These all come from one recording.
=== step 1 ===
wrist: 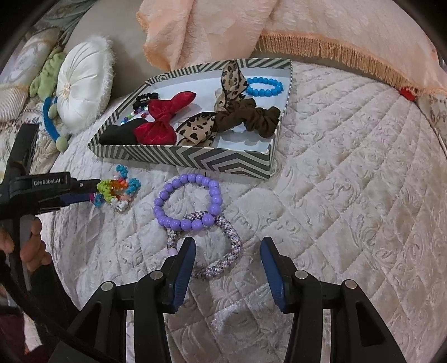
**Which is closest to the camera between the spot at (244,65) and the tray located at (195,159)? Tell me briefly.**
It looks like the tray located at (195,159) is nearer.

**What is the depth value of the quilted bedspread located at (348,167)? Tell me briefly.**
Depth: 13.4 cm.

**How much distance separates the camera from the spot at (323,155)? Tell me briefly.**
14.7 cm or so.

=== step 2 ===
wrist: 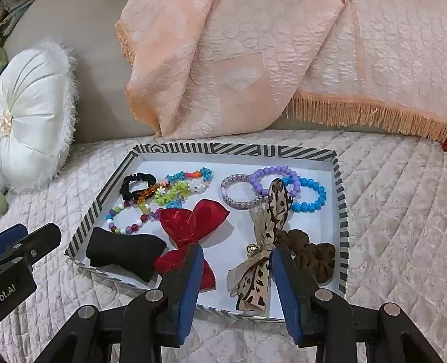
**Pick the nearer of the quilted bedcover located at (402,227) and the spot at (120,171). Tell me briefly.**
I'd say the quilted bedcover located at (402,227).

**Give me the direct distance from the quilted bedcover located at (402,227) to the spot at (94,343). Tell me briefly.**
Looks like 32.2 cm.

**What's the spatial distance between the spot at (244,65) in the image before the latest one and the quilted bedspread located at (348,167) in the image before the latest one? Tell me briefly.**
Around 25.0 cm.

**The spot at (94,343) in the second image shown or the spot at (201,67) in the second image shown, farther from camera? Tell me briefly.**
The spot at (201,67) in the second image shown, I'd say.

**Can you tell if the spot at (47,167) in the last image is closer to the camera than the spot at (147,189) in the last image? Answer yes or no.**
No.

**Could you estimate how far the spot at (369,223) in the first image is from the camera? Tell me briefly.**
Maybe 10.5 cm.

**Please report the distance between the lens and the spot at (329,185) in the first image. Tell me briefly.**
Somewhere near 13.2 cm.

